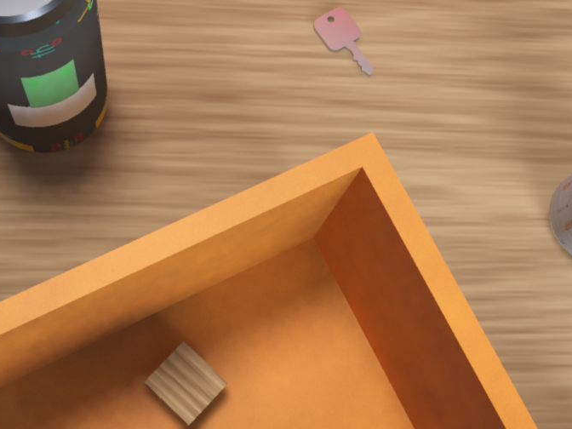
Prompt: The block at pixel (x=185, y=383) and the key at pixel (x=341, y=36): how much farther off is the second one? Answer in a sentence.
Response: The gap is 3.1 inches.

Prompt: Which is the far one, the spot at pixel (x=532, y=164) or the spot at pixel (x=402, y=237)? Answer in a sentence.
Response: That's the spot at pixel (x=532, y=164).

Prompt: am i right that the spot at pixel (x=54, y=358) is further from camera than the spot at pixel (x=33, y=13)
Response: yes

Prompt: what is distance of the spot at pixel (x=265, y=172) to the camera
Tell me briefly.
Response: Close to 19.0 inches.

